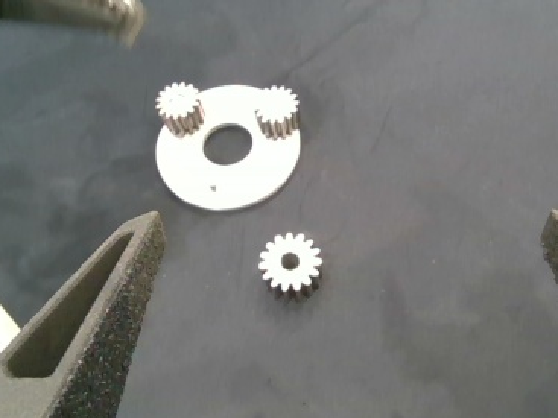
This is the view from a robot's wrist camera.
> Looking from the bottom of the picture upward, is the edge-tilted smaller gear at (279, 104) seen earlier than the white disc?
No.
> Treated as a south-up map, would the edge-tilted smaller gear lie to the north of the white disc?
No.
